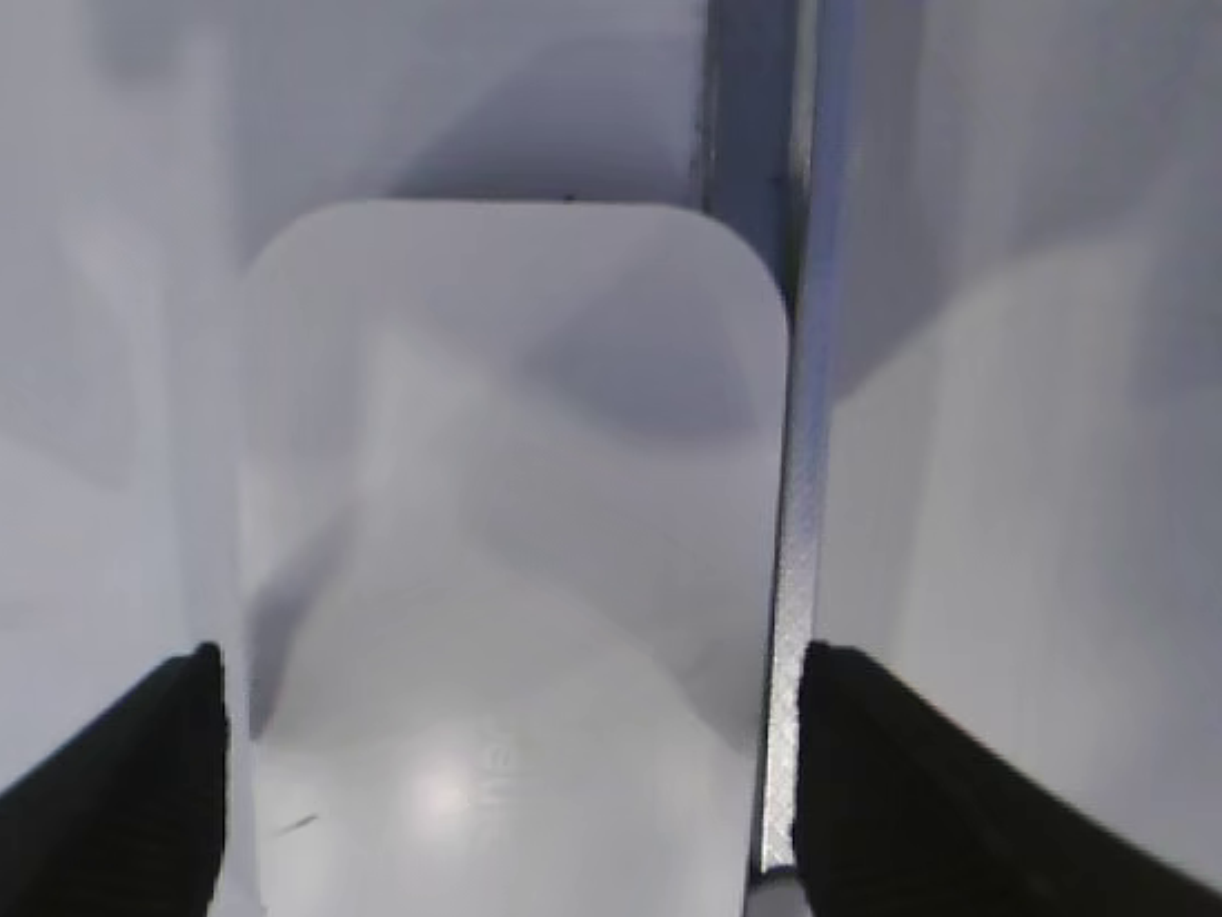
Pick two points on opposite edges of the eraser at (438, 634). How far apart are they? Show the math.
True size ~ 6.3 cm
Edges: (248, 634), (764, 634)
Apparent size = 764 - 248 = 516 px
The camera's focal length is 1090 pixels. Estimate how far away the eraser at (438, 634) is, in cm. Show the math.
Depth = focal length * true size / apparent size = 1090 * 6.3 / 516 = 13.3 cm
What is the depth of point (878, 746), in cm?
9.9
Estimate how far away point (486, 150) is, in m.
0.148
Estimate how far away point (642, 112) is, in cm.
14.6
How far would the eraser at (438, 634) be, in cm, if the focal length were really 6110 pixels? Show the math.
Depth = focal length * true size / apparent size = 6110 * 6.3 / 516 = 74.6 cm
